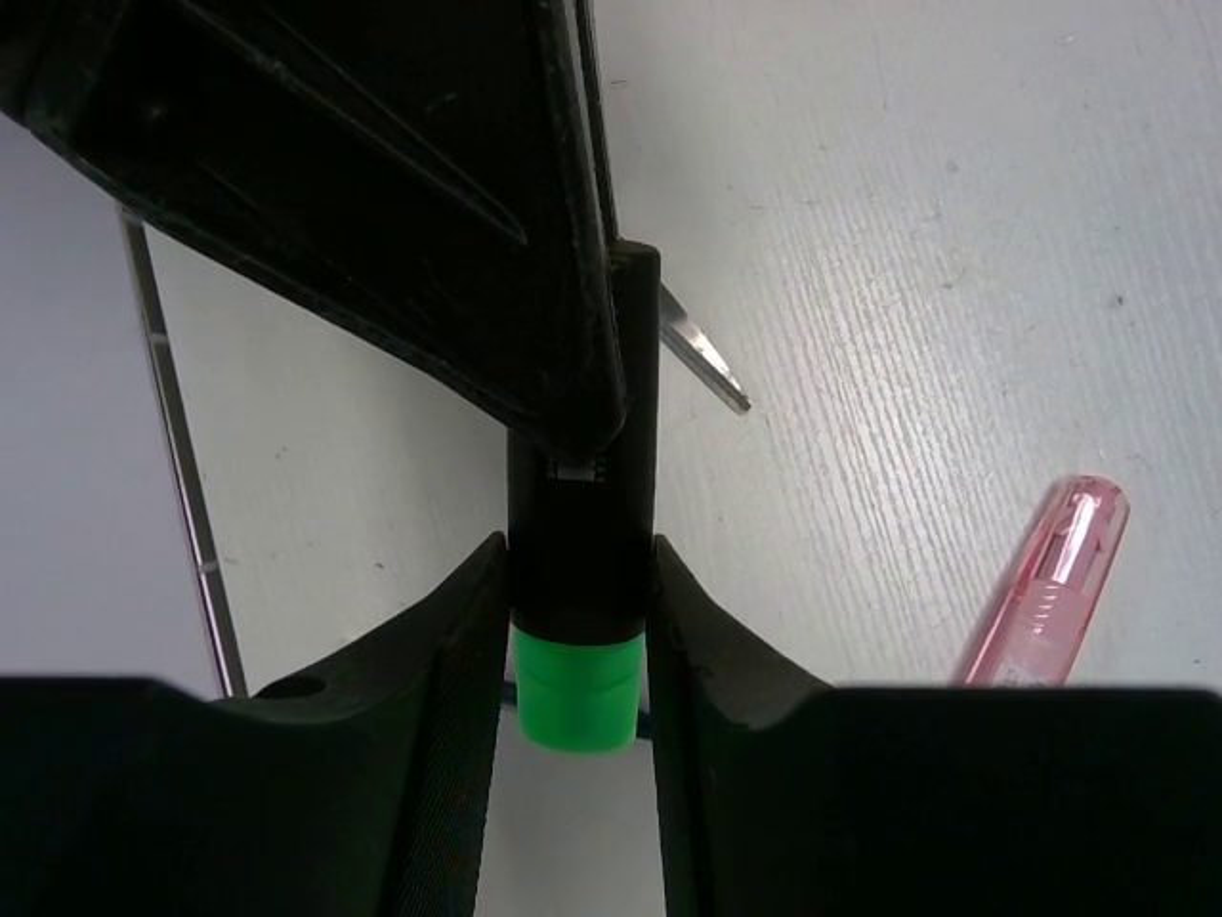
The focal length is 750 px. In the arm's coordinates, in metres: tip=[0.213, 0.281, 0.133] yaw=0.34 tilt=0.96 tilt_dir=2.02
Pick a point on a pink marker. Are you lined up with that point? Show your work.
Pink marker: at (1037, 629)
Going straight down, the gripper lands at: (579, 552)
Gap right in the image ≈ 0.126 m
Gap up in the image ≈ -0.028 m
Image right, in the arm's axes = (cos(yaw), sin(yaw)) = (cos(0.34), sin(0.34)) = (0.943, 0.333)
Image up, in the arm's axes = (-sin(yaw), cos(yaw)) = (-0.333, 0.943)
Move = gap right × image right + gap up × image up = 0.126 × (0.943, 0.333) + (-0.028) × (-0.333, 0.943) = (0.128, 0.016) m
Target = tip + move = (0.213, 0.281) + (0.128, 0.016) = (0.341, 0.297) m
Distance to move = √(0.128² + 0.016²) = 0.129 m
Lined up (within 0.02 m)? 0.129 ≥ 0.02, so no
